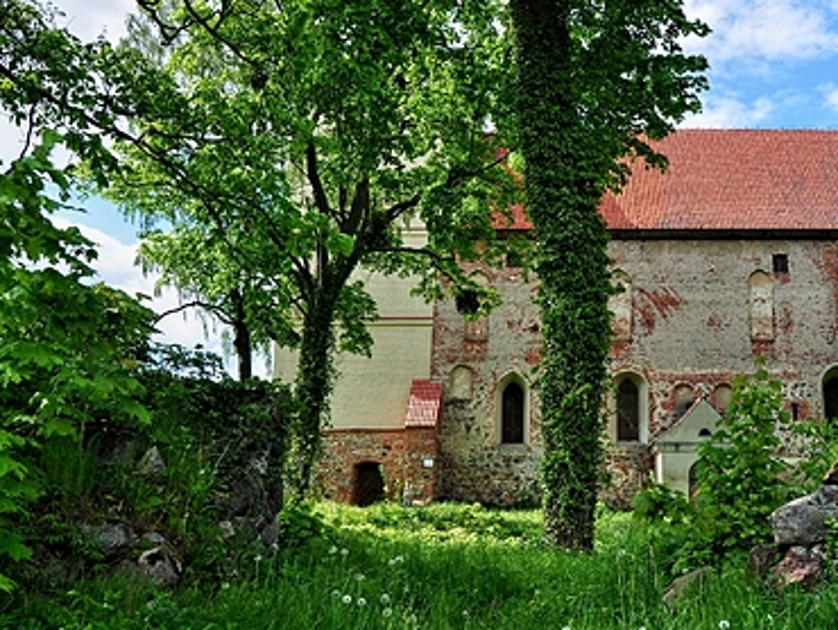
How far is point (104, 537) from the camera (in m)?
6.11
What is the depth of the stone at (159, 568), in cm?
614.5
